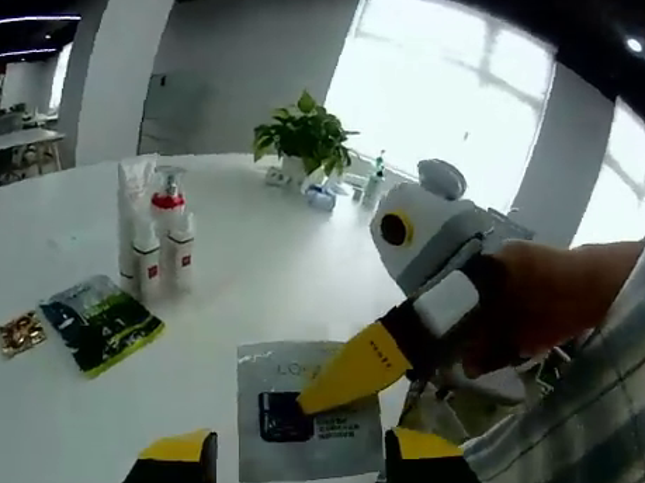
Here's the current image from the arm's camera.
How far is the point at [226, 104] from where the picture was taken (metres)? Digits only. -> 2.632
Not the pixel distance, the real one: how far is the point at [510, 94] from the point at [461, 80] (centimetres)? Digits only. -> 42.5
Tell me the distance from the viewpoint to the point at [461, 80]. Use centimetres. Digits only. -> 198.3
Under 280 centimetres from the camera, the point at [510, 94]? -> Yes
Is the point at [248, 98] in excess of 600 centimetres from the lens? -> No
